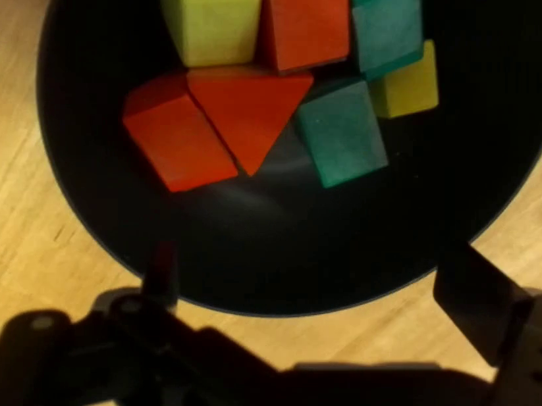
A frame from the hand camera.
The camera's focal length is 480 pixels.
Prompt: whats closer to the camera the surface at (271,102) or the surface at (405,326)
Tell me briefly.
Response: The surface at (271,102) is closer to the camera.

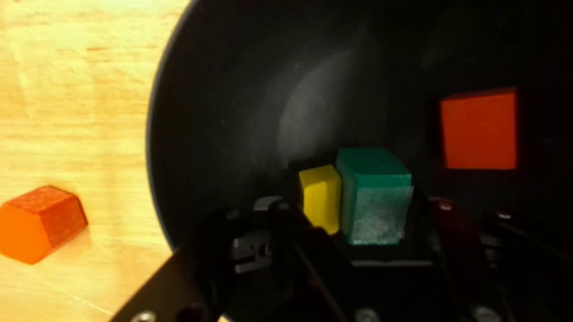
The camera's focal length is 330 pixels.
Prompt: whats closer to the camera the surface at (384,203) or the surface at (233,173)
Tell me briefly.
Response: The surface at (384,203) is closer to the camera.

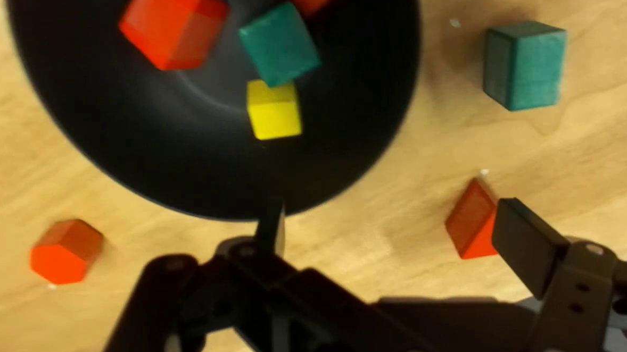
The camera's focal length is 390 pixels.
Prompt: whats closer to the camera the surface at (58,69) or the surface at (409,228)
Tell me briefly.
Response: The surface at (58,69) is closer to the camera.

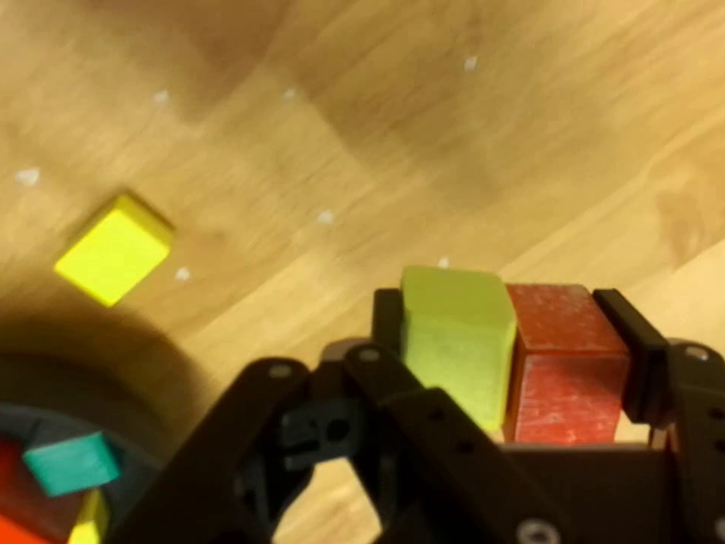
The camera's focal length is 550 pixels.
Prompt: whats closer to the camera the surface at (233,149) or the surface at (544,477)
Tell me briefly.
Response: The surface at (544,477) is closer to the camera.

